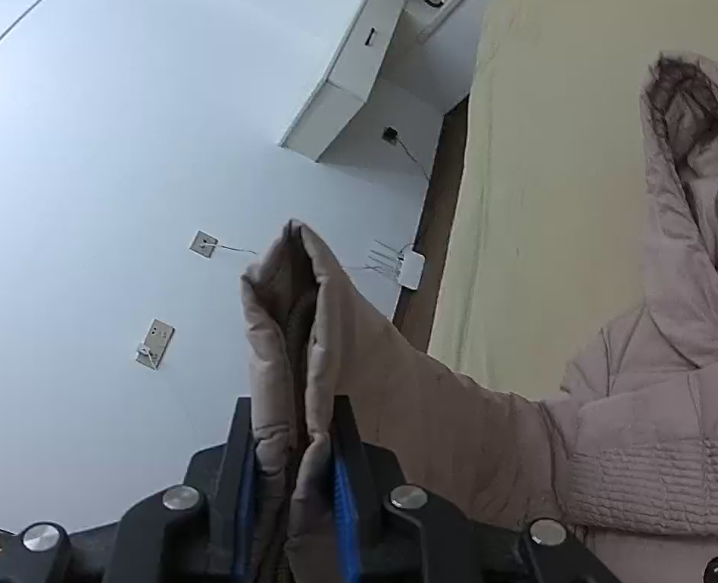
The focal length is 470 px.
1. Depth to point (200, 303), please.
Approximately 5.3 feet
2. Depth to point (203, 491), please.
Approximately 0.3 feet
3. Depth to the white wall @ (21, 217), please.
Approximately 4.4 feet
4. Depth to point (128, 363), please.
Approximately 4.7 feet
5. Depth to point (625, 494), please.
Approximately 1.0 feet
6. Depth to point (34, 309), please.
Approximately 4.3 feet
7. I'd like the distance from the camera to point (536, 350).
Approximately 1.9 feet
8. Report the point-to-point distance between the white wall @ (21, 217) and point (128, 363).
Approximately 2.3 feet
